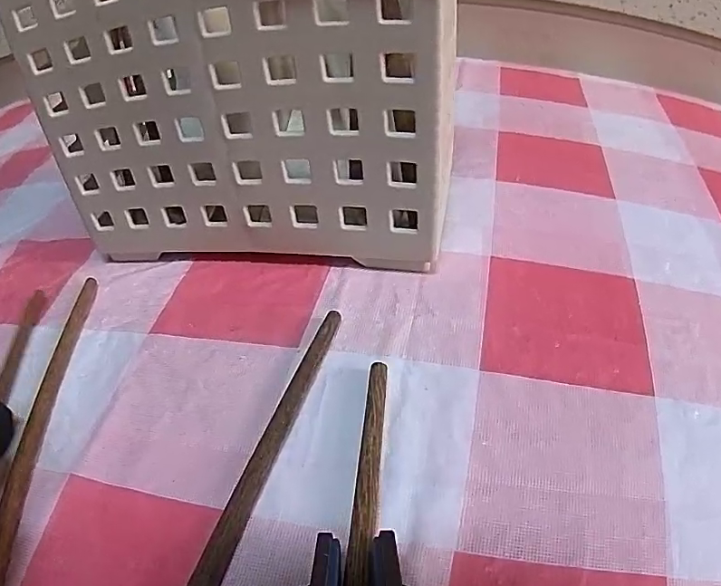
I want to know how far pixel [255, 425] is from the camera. In this image, the depth of pixel [255, 425] is roughly 6.1 in.
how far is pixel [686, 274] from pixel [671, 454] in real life Pixel [671, 454] and pixel [686, 274] are 3.5 in apart.
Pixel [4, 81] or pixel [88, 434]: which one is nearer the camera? Of pixel [4, 81] and pixel [88, 434], nearest the camera position is pixel [88, 434].
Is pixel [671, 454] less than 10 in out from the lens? Yep.
